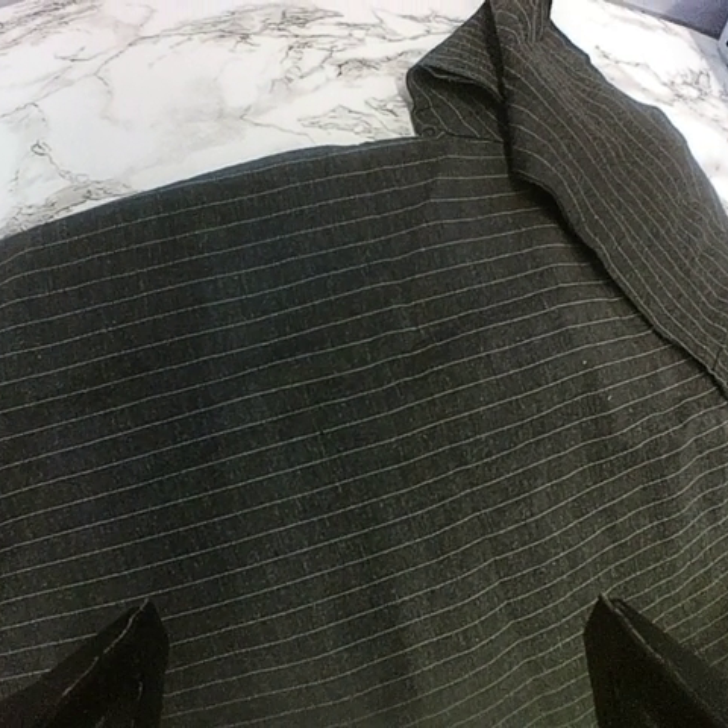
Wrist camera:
The gripper tips — how far from the shirt at [370, 405]? Reply in plain English. The straight-line distance between the gripper tips and the shirt at [370, 405] is 138 mm.
